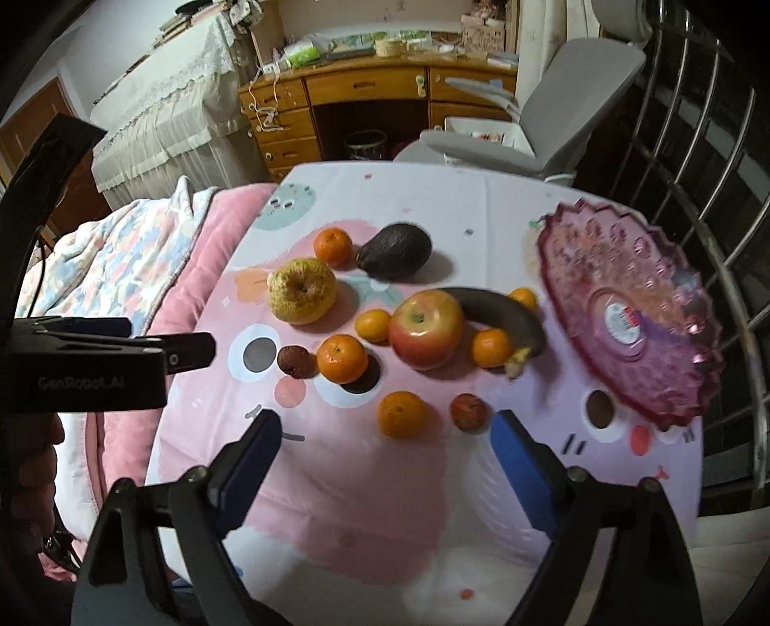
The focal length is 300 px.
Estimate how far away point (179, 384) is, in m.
0.28
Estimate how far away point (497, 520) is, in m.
0.20
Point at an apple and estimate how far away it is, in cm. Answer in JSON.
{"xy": [426, 328], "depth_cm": 22.9}
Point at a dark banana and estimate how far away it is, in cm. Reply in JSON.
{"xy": [506, 313], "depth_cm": 23.7}
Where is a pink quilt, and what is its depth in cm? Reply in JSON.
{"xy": [192, 288], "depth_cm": 53.4}
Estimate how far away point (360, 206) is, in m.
0.39
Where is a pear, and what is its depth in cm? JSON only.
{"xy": [302, 296], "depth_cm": 26.5}
